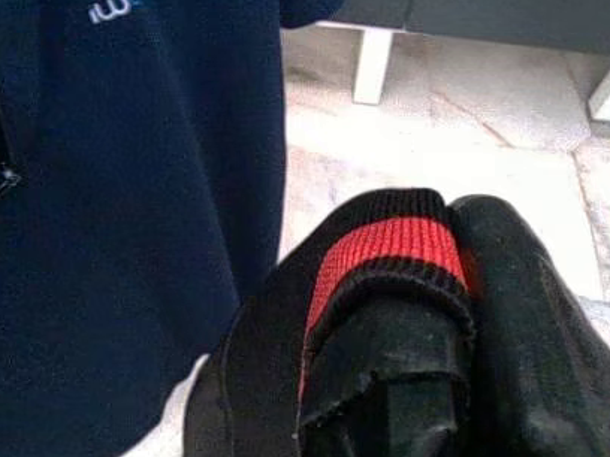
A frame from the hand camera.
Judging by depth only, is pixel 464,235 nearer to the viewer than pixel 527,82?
yep
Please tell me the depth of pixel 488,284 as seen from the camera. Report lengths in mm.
65 mm
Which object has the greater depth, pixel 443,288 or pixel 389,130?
pixel 389,130
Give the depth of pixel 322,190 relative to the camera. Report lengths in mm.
871 mm
